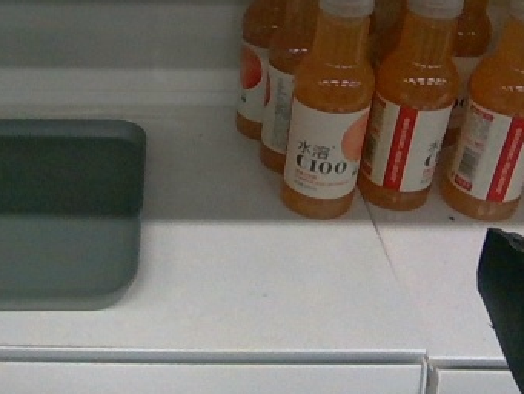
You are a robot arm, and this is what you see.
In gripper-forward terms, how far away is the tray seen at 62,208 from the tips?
approx. 13.3 in

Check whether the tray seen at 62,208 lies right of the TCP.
no

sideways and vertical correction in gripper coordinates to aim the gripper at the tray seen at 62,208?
4.4 in left, then 10.2 in down

